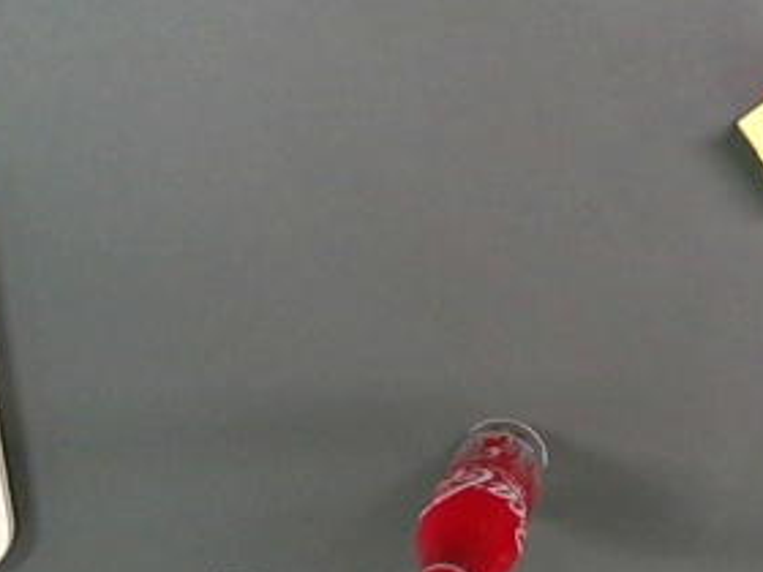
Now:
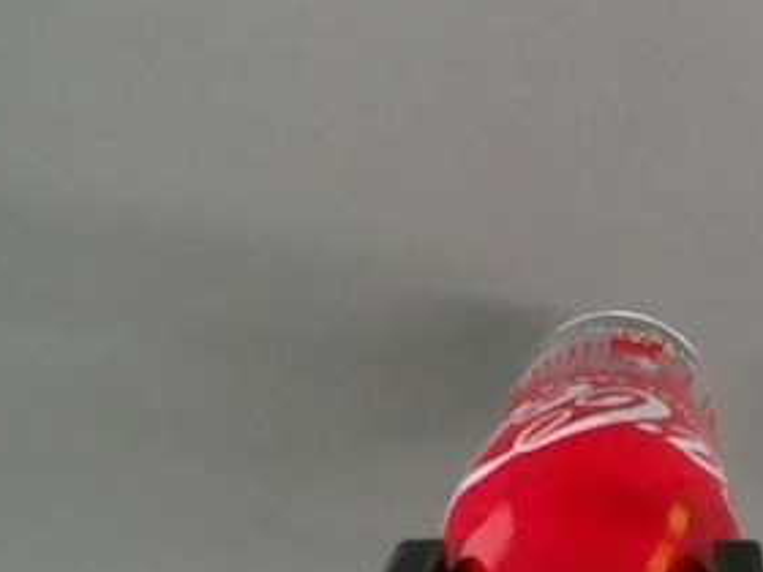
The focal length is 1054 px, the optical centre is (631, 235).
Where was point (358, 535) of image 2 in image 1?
out of view
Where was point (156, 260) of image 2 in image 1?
[187, 481]
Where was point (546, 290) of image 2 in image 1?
[425, 442]
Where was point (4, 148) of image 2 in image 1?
[82, 436]
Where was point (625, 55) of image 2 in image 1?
[433, 291]
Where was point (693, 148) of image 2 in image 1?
[489, 335]
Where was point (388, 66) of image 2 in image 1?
[296, 332]
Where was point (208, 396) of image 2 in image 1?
[238, 558]
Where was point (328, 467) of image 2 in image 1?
out of view
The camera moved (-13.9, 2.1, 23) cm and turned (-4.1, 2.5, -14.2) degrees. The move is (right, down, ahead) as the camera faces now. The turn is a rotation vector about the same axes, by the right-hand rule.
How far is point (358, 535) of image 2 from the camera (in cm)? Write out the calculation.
Match in image 1: out of view, so can't triangulate
Depth by eye ~ 41.8 cm
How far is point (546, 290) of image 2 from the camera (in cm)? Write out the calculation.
Match in image 1: (425, 442)
Lens distortion: small
Corrected for the turn = (425, 442) rotated by (4.1, -2.5, 14.2) degrees = (344, 305)
Shift in x = 344 - 546 = -202 px
Pixels from centre = 344 - 631 = -287 px
Depth = (focal length * move right - pixels from centre * move ahead) / shift = (1054 * (-13.9) - (-287) * 23) / (-202) = (-14650.6 - (-6601)) / (-202) = -8049.6 / (-202) = 39.8 cm
